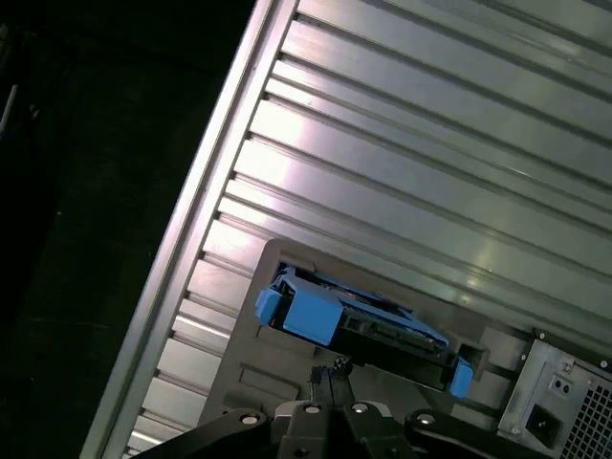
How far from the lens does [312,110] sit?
352mm

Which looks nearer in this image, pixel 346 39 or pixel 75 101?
pixel 346 39

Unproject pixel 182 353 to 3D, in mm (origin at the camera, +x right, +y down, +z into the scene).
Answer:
(-116, 112, 353)

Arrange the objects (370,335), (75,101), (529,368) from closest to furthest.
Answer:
(370,335) → (529,368) → (75,101)

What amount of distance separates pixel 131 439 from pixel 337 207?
11.49 inches

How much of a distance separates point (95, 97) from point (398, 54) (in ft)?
3.630

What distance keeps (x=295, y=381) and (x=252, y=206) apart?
0.544ft

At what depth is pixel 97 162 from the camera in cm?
114.7

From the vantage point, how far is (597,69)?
35.2 centimetres

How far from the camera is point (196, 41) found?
3.719 feet

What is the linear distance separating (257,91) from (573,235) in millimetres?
328

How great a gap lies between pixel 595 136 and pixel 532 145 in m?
0.061

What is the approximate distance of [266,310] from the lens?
18.9 cm

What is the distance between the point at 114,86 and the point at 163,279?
103.6cm

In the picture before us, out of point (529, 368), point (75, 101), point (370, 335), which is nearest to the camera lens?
point (370, 335)

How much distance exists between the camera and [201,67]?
1.134 metres

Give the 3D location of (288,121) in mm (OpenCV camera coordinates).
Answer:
(-17, -104, 352)

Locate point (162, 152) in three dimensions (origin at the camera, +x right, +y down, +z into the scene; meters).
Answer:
(-0.437, -0.246, 1.143)

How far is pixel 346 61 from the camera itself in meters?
0.350

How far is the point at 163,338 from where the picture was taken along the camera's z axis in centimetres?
35.3

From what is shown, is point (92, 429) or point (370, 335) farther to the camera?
point (92, 429)

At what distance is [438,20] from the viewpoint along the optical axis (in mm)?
349
